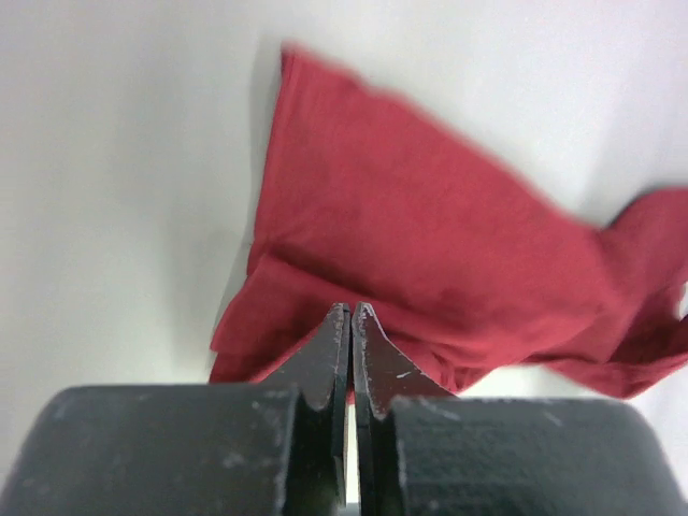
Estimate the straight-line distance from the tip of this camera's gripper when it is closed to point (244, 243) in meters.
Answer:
0.157

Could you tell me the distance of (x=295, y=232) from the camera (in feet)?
0.898

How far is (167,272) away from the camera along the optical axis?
0.885 feet

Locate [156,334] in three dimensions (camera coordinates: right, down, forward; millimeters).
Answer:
(-128, 50, 276)

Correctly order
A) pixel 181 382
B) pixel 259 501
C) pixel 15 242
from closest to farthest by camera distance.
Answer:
pixel 259 501 → pixel 15 242 → pixel 181 382

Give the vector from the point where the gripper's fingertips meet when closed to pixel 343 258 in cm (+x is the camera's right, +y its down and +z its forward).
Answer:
(-0.5, -1.9, 13.8)

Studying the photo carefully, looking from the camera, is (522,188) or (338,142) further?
(522,188)

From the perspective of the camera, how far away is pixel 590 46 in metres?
0.367

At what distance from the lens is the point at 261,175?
28.0cm

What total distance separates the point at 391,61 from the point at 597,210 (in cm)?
26.1

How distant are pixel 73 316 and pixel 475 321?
27.6cm

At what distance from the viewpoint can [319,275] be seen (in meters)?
0.288

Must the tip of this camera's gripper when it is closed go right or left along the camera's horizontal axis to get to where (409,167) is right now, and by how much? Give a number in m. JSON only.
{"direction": "right", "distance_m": 0.041}

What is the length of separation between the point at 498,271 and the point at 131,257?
269 mm

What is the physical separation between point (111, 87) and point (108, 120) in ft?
0.061

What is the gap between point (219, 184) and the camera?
0.271 m

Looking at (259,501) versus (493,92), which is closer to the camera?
(259,501)

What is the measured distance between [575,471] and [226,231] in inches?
10.62

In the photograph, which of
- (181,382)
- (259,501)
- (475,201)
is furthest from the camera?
(475,201)

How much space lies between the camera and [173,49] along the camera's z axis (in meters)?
0.245

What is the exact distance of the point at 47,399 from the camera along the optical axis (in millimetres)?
260

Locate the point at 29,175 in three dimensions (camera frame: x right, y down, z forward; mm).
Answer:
(-178, -46, 231)

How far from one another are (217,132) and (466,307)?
0.718 feet

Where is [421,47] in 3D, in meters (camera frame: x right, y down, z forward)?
(0.053, -0.154, 0.305)

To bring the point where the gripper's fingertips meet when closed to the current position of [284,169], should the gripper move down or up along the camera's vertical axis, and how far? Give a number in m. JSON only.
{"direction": "up", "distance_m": 0.076}

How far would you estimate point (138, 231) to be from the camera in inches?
10.16

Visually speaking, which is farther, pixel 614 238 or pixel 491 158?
pixel 614 238
